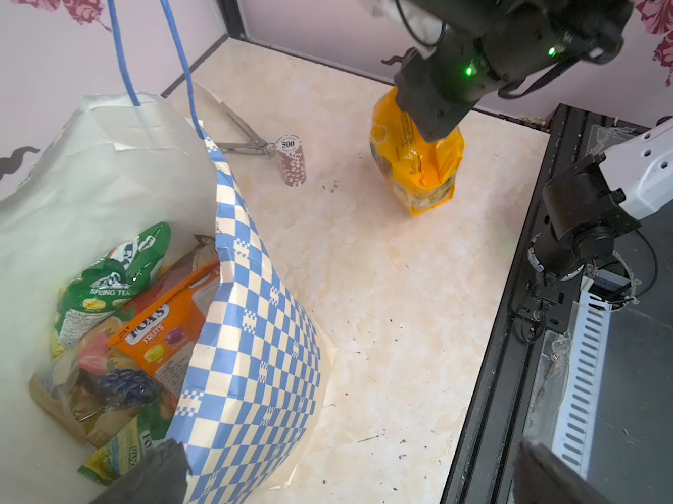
I need the green packet at pixel column 105, row 288 at the paper bag at pixel column 254, row 356. Do I move it left or right in the picture?
Right
Do the jaws appear to the right of the orange packet at pixel column 158, row 331? (Y/N)
Y
With respect to the camera, is the green packet at pixel column 105, row 288 moved farther or closer when it's brought to the paper bag at pixel column 254, row 356?
Closer
is the snacks at pixel column 100, row 379 on the right or left of the robot hand in this shot?
Left
For moving the green packet at pixel column 105, row 288 to the snacks at pixel column 100, row 379, state the direction in the image: up or down.
Down
